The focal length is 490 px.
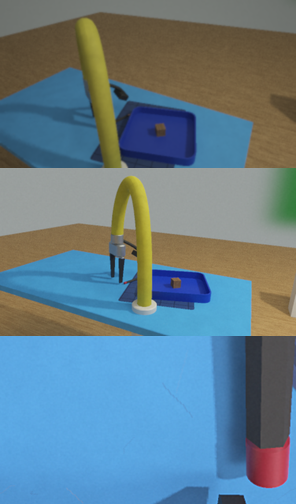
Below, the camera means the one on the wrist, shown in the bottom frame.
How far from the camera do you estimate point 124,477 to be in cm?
14.3

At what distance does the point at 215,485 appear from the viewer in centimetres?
14.5

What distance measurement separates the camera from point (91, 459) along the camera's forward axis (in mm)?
139

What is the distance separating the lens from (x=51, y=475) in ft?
0.469
